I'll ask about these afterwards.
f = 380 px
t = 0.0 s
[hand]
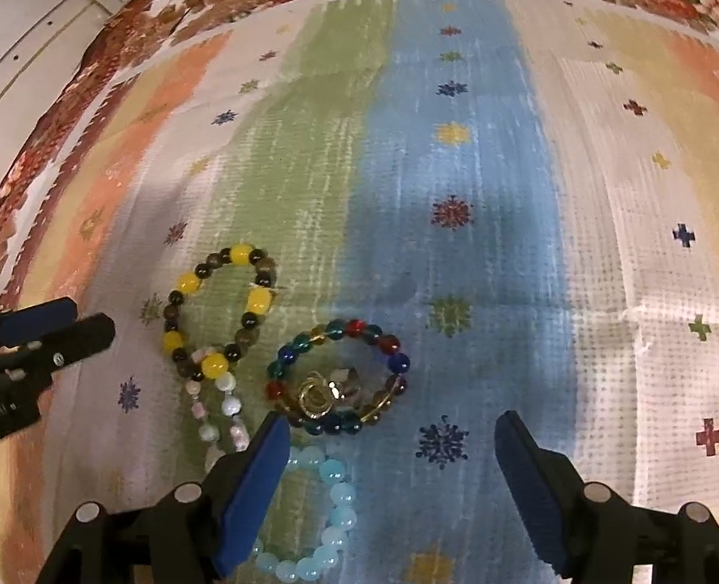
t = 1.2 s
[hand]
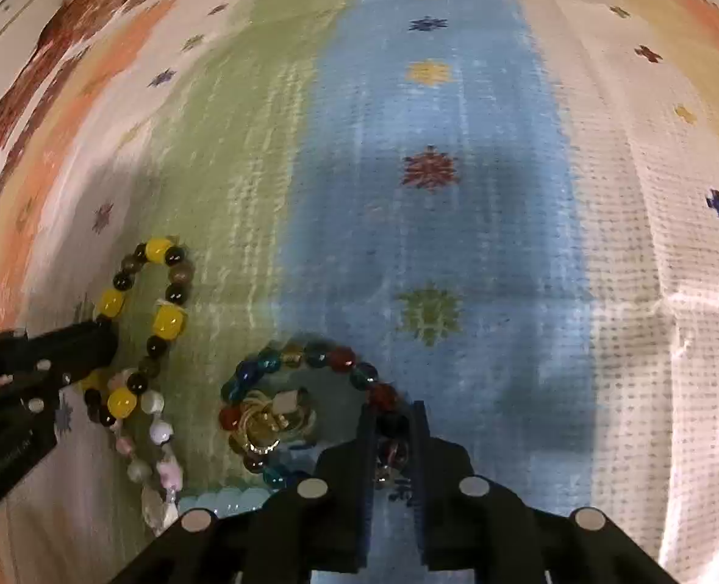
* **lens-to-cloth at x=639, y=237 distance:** 12 centimeters
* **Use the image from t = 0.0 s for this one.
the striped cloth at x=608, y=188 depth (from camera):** 18 centimeters
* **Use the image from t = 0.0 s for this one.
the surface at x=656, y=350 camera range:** 14 centimeters
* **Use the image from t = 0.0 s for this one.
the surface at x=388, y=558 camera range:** 13 centimeters
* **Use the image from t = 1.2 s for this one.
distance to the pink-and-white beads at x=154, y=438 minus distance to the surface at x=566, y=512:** 4 centimeters
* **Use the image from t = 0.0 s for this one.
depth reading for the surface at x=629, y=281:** 15 centimeters
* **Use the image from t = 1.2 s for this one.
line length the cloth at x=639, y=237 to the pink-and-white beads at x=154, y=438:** 21 centimeters
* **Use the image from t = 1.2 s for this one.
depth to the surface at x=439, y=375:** 12 centimeters
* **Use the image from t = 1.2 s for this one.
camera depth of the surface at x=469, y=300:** 12 centimeters
